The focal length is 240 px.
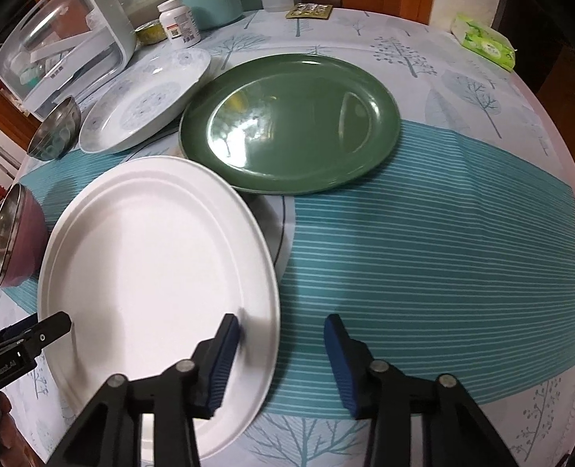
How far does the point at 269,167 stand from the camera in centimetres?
16.7

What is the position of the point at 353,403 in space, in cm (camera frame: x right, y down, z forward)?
(2.1, 5.1, 5.8)

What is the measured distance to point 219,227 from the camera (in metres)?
0.131

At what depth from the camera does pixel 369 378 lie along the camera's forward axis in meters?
0.065

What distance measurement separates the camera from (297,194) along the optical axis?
6.33 inches

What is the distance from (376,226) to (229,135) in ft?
0.437

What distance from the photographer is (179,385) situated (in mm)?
59

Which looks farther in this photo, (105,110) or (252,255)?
(105,110)

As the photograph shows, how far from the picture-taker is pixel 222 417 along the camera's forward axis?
95 millimetres

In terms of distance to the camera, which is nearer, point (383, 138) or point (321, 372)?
point (321, 372)

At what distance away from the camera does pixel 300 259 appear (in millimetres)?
145

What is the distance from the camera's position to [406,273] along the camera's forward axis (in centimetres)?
13.6

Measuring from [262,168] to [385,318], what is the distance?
0.129 meters

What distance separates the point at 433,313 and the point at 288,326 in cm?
9.2

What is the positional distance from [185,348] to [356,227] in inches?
5.11

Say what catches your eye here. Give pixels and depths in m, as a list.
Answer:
- round dark green plate [292, 124]: 0.180 m
- teal striped runner [437, 261]: 0.136 m

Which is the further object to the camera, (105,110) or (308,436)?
(105,110)

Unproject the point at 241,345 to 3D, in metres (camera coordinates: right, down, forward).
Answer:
(-0.023, 0.055, 0.109)
